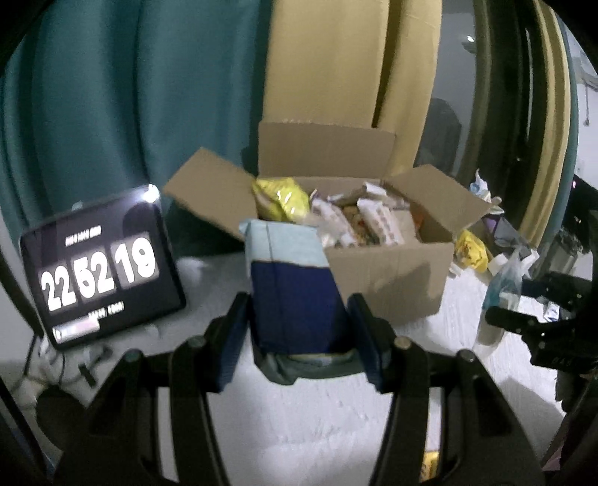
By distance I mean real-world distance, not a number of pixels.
The vector from pixel <378, 97> to pixel <454, 80> has a length of 0.763 metres.
Straight-line distance, pixel <345, 118> to pixel <427, 274>: 0.283 metres.
The direct distance between pixel <169, 334> and pixel <234, 335> works out to 0.237 metres.
Ranking pixel <427, 274> and pixel <378, 97> by depth, the farther comes out as pixel <378, 97>.
Of the pair pixel <169, 334> and pixel <454, 80>, the one farther out is pixel <454, 80>.
Relative to the camera, pixel <345, 118> sits at a depth of 0.349 metres.
